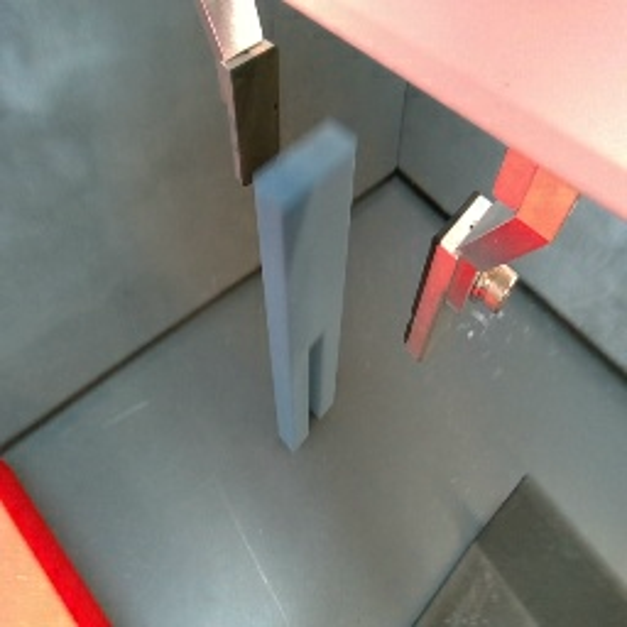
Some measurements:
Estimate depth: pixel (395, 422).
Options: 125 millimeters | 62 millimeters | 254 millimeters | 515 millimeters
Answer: 254 millimeters
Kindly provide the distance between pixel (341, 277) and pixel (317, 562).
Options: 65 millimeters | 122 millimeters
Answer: 122 millimeters
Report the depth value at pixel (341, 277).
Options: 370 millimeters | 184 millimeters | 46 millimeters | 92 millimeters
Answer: 184 millimeters
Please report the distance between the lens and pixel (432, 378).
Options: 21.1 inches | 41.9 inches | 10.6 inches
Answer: 10.6 inches
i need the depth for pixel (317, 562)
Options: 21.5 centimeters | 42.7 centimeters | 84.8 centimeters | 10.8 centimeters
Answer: 21.5 centimeters
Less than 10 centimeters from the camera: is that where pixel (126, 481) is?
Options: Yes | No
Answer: No
